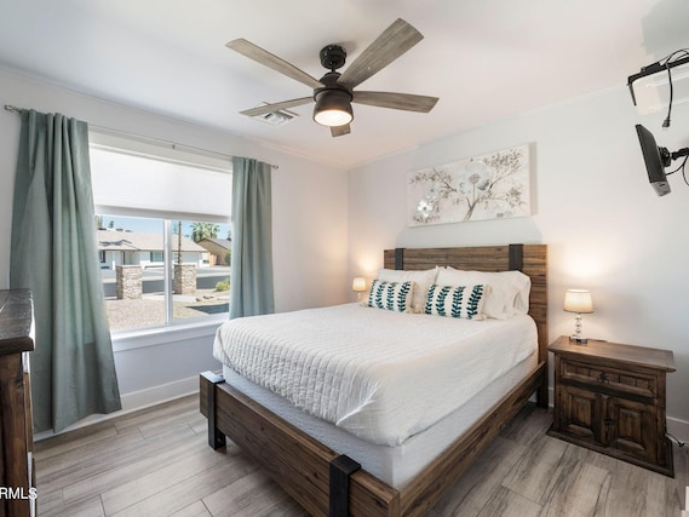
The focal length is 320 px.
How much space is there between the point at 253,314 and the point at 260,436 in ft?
5.58

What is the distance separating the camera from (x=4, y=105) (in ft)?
7.14

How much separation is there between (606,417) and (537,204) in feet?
5.69

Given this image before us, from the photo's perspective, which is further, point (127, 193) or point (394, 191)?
point (394, 191)

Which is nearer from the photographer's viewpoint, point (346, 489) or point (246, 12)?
point (346, 489)

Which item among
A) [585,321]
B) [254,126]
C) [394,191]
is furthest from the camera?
[394,191]

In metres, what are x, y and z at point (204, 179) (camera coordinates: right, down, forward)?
(-1.45, -0.81, 3.23)

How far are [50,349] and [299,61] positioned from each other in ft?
8.95

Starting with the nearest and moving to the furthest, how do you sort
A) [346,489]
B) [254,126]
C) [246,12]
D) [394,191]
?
[346,489] < [246,12] < [254,126] < [394,191]

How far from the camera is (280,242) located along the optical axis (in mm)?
3773

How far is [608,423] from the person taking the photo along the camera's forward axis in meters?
2.14

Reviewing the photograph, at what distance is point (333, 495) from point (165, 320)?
2441mm

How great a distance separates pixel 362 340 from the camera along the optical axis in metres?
1.88

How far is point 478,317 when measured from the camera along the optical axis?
99.5 inches

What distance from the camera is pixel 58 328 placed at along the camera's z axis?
226 centimetres

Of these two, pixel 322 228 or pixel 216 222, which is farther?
pixel 322 228

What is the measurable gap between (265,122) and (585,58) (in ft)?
8.32

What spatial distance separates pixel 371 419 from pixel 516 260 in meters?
2.31

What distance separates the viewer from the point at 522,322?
2.53 meters

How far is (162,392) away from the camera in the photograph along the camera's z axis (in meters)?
2.90

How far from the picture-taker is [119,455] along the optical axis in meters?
2.12

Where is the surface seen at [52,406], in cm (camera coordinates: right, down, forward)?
(-213, 107, 226)

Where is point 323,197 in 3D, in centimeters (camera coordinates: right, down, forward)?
(-28, -82, 429)
